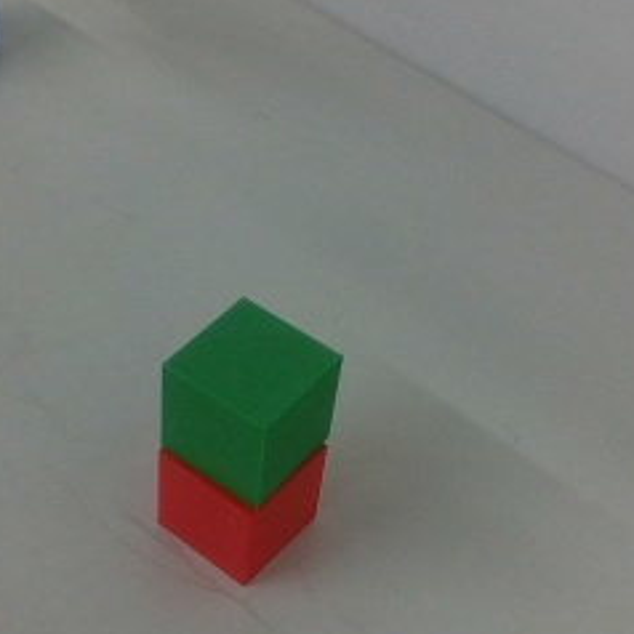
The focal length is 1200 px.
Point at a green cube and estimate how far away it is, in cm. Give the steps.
Pixel: (254, 374)
Edges: (179, 350), (317, 447)
Size in pixels = sqrt((317 - 179)**2 + (447 - 350)**2) = 169 px
Physical size ~ 6.7 cm
Depth = focal length * physical size / size in pixels = 1200 * 6.7 / 169 = 47.6 cm
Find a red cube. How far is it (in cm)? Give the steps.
Pixel: (241, 534)
Edges: (161, 517), (315, 514)
Size in pixels = sqrt((315 - 161)**2 + (517 - 514)**2) = 154 px
Physical size ~ 6.6 cm
Depth = focal length * physical size / size in pixels = 1200 * 6.6 / 154 = 51.4 cm
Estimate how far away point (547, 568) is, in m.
0.527
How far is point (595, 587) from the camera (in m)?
0.523
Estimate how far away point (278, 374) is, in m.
0.452
